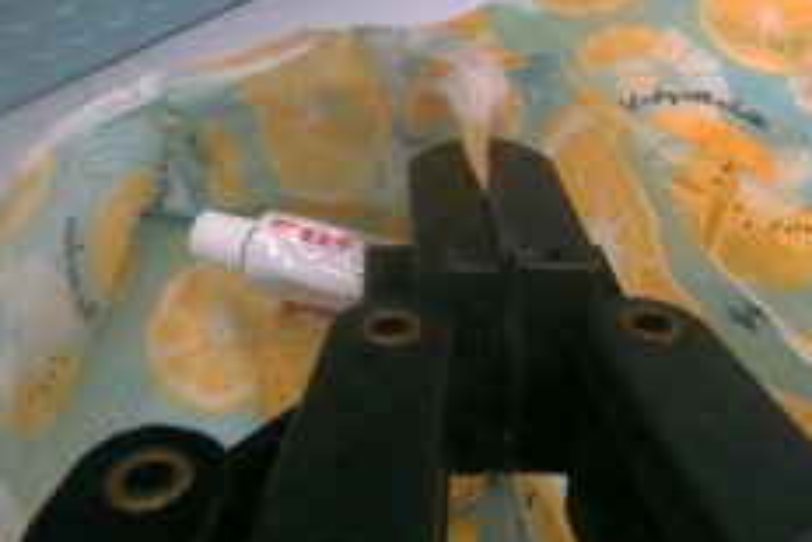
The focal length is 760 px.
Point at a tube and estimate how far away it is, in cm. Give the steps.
Pixel: (278, 253)
Edges: (268, 292), (287, 214)
Apparent size = √((287 − 268)² + (292 − 214)²) = 80 px
Actual size ≈ 2.0 cm
Depth = focal length × actual size / apparent size = 760 × 2.0 / 80 = 19.0 cm
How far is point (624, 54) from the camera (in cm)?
26.9
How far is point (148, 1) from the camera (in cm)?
28.2
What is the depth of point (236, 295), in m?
0.229
